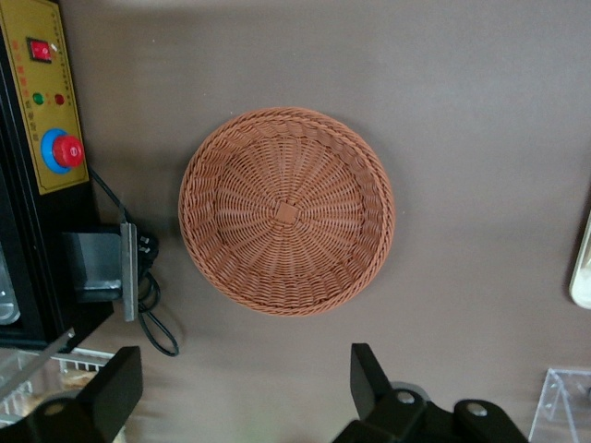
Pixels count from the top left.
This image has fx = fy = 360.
Between the point at <405, 322> and the point at <352, 90>, the more distant from the lens is the point at <405, 322>.
Weighing the point at <477, 367> against the point at <174, 403> for camera distance, the nearer is the point at <477, 367>.
The camera's distance to the point at <137, 100> comes out to fifty-one centimetres.
The camera is separated from the point at <306, 139> by forty-nine centimetres.
